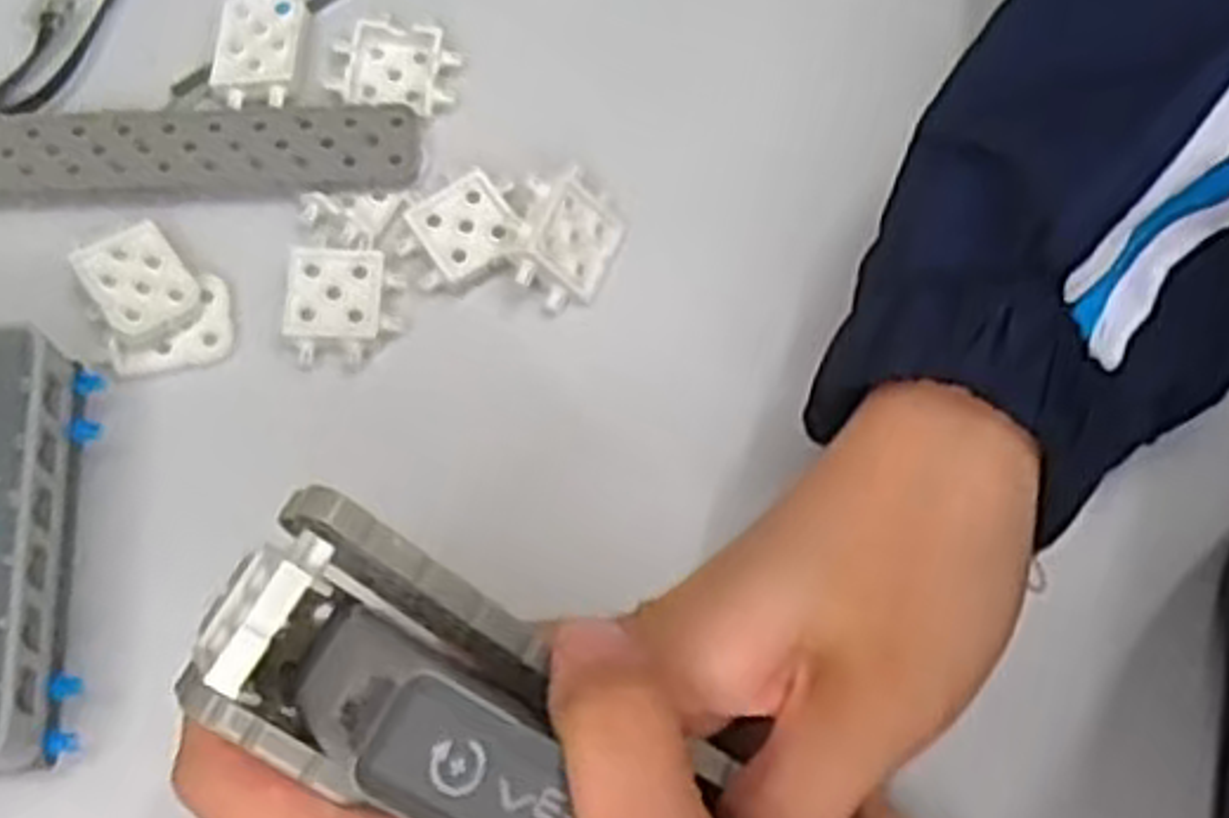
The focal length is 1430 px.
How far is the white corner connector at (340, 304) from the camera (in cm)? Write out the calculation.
Opposite edges: (280, 321), (400, 321)
Physical size ≈ 3.2 cm
Size in pixels = 400 - 280 = 120 px
Distance = focal length × physical size / size in pixels = 1430 × 3.2 / 120 = 38.1 cm
